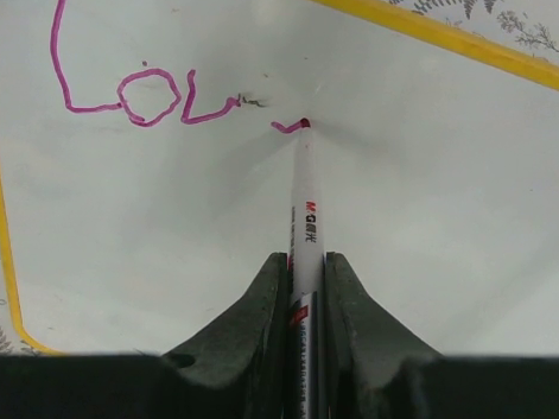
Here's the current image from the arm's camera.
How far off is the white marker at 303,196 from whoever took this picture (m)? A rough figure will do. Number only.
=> 0.15
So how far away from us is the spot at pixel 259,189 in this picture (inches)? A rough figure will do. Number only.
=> 9
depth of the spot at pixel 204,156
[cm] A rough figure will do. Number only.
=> 21
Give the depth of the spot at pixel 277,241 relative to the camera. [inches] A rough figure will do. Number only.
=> 9
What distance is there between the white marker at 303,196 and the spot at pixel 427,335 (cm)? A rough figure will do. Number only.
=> 14
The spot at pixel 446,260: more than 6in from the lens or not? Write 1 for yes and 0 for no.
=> 1
